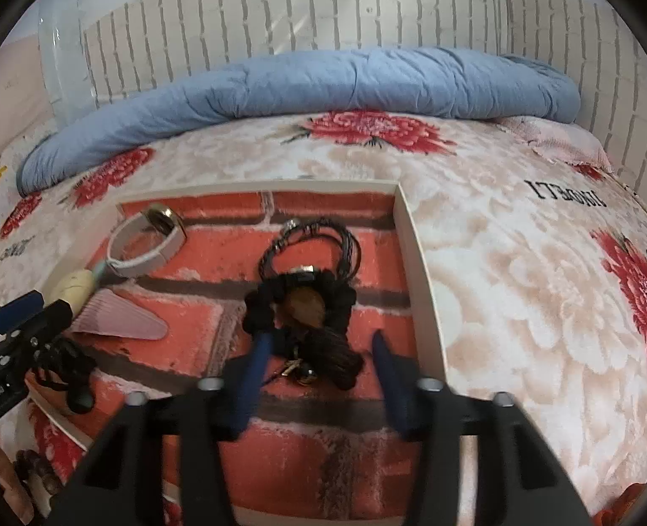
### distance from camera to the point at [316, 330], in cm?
13.3 centimetres.

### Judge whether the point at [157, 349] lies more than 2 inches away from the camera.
Yes.

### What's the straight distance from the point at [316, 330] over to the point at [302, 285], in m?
0.037 metres.

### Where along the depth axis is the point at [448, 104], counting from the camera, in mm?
480 millimetres.

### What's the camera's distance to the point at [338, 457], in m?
0.103 metres.

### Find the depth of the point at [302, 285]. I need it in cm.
16.2 centimetres.

